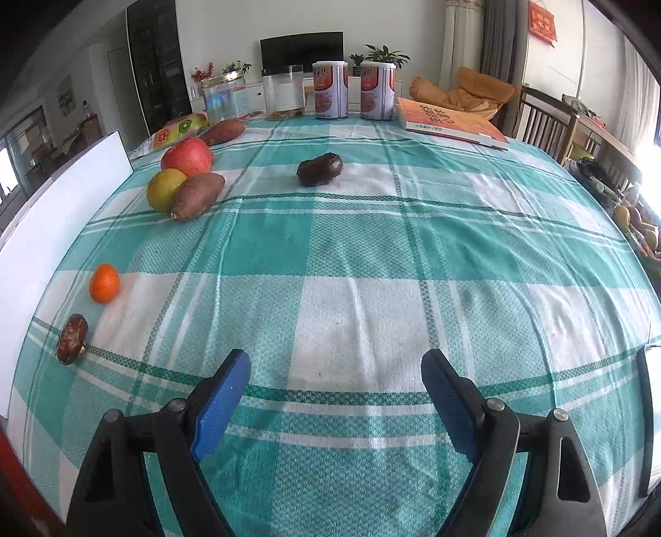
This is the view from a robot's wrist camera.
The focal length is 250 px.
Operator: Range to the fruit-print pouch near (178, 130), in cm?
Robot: 38.9
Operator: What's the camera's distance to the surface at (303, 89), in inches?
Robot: 15.5
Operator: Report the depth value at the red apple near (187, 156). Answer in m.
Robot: 0.228
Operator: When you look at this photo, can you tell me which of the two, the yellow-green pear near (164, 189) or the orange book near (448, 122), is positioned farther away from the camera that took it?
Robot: orange book
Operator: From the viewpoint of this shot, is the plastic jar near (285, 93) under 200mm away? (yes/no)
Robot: no
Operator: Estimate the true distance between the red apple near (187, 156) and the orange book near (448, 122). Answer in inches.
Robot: 16.3
